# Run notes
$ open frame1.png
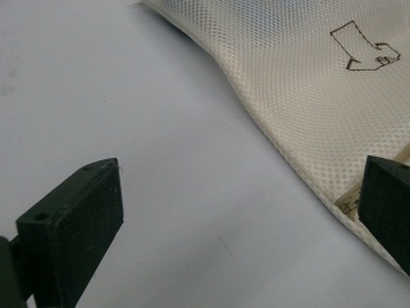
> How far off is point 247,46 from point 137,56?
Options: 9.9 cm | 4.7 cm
9.9 cm
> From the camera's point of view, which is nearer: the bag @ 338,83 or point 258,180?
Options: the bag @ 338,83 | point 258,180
point 258,180
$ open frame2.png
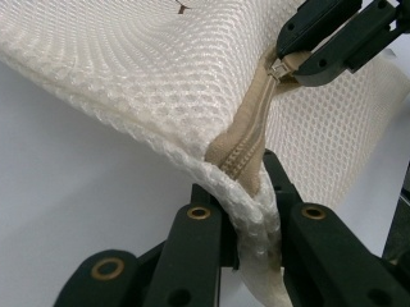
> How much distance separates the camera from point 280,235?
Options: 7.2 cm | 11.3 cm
7.2 cm
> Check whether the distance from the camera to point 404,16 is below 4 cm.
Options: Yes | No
No
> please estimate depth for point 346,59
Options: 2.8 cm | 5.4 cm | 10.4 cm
10.4 cm
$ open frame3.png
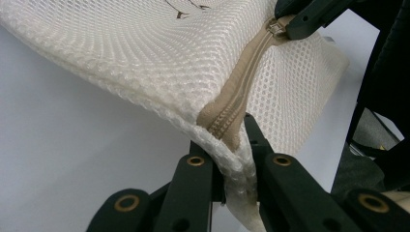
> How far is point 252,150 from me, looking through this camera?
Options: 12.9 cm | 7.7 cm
7.7 cm
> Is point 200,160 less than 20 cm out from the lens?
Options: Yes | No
Yes
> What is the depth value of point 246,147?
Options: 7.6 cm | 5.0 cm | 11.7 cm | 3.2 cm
7.6 cm
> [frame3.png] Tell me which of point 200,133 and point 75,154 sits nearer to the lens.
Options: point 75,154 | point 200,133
point 200,133
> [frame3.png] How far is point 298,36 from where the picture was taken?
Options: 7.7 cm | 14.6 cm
14.6 cm
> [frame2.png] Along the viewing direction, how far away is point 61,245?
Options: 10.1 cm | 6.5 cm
10.1 cm
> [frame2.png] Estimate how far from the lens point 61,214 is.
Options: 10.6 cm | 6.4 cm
10.6 cm
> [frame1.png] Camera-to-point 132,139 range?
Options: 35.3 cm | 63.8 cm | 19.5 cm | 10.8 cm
19.5 cm
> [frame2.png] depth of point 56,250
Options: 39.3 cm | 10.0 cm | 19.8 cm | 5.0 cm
10.0 cm
